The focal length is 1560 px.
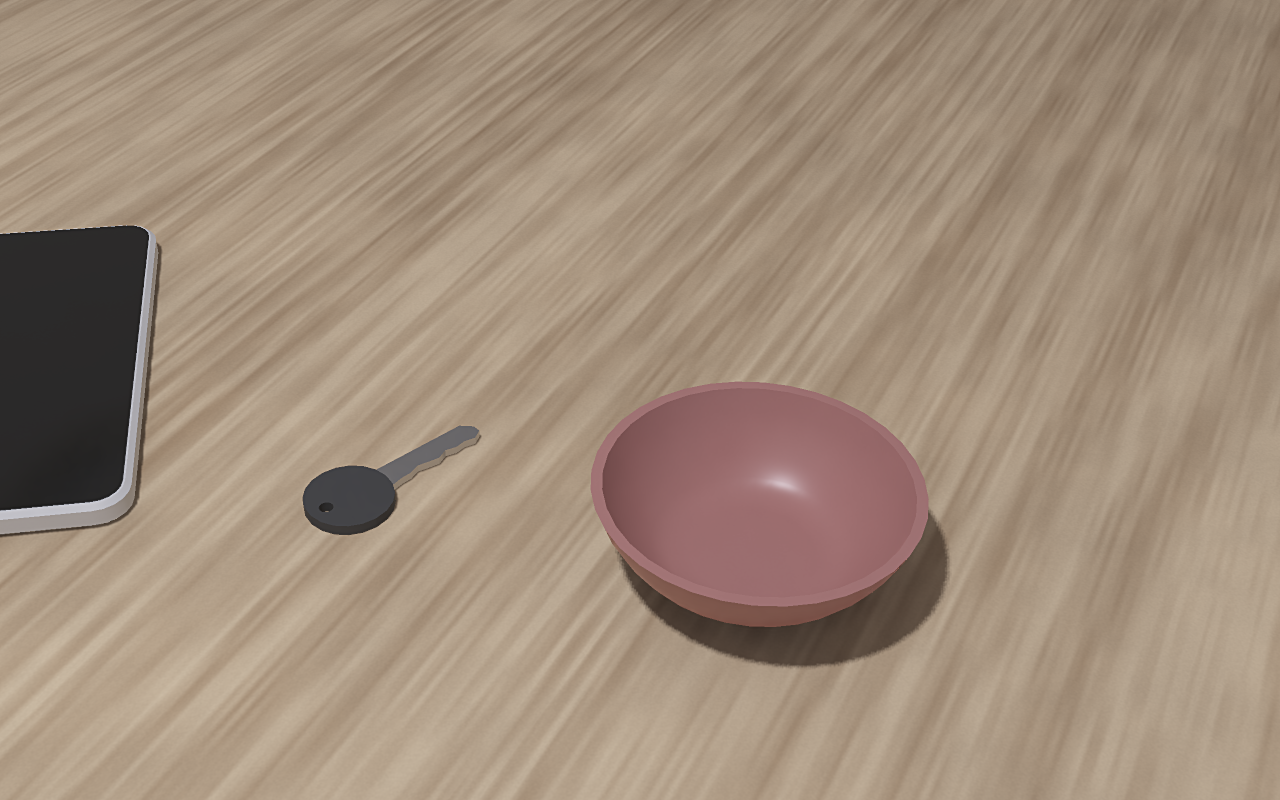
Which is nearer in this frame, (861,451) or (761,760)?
(761,760)

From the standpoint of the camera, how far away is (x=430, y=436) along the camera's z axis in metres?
0.458

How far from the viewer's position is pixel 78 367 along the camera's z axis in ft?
1.524

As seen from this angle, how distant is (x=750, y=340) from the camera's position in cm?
50.1

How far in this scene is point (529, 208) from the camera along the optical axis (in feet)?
1.838

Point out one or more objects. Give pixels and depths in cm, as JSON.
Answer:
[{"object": "key", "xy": [372, 488], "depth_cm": 43.4}]

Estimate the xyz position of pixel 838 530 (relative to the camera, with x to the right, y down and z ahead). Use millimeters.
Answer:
(54, 36, 424)

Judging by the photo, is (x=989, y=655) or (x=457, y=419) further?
(x=457, y=419)

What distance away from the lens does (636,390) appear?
0.479 meters

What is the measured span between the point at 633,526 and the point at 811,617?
5.8 cm

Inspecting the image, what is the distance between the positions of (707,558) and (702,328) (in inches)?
4.38

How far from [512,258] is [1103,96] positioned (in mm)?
272

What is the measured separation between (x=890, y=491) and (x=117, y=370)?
23.0 centimetres

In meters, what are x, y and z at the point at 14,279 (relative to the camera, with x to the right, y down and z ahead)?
(-0.201, -0.039, 0.499)

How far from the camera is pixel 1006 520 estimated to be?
17.24 inches

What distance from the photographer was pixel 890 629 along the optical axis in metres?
0.403

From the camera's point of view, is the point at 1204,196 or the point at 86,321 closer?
the point at 86,321

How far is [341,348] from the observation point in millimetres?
490
